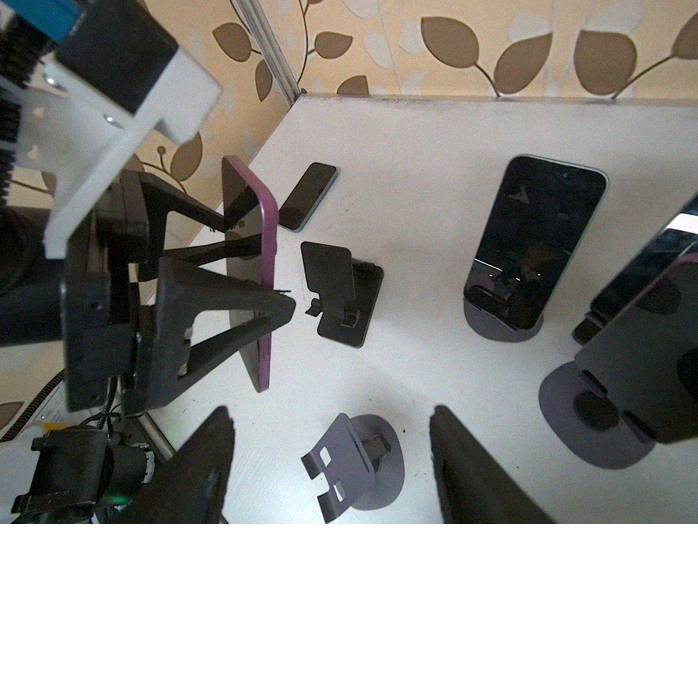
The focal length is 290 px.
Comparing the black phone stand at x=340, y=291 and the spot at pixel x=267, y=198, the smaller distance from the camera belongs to the spot at pixel x=267, y=198.
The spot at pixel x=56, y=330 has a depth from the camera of 0.124m.
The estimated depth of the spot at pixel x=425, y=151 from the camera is 0.520m.
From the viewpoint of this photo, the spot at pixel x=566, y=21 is 0.432m away.
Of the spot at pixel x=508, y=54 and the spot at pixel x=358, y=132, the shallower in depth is the spot at pixel x=508, y=54.
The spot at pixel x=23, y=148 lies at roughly 0.098m from the camera.
